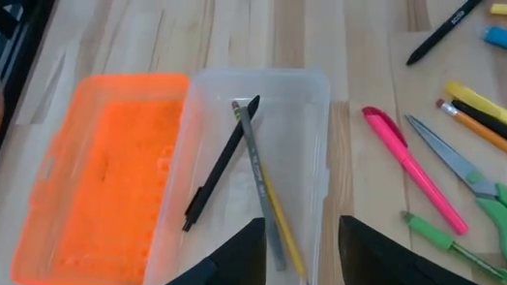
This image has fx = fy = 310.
Gripper shoves the grey pencil at [243, 119] sideways, camera view: which way does it go, right or left?
a) left
b) right
a
If a plan requires the black pen at [452, 24] to be left of the gripper in the camera view, is that requirement met?
a) yes
b) no
b
Which way, left or right in the camera view, would the black pen at [452, 24] need to slide to close the horizontal gap with the grey pencil at [243, 119]?
a) right
b) left
b
